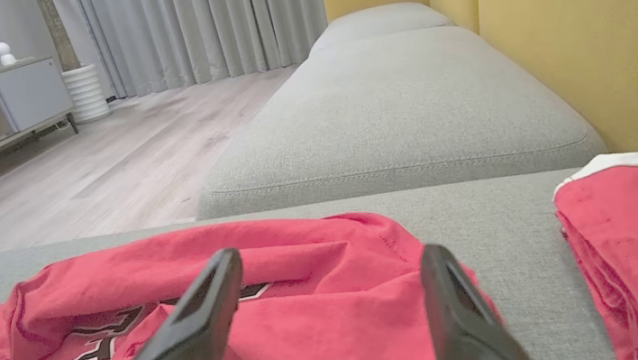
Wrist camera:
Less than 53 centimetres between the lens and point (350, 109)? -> no
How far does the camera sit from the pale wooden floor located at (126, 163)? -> 205.3 centimetres
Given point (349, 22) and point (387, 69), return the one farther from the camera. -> point (349, 22)
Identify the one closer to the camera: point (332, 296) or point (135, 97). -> point (332, 296)
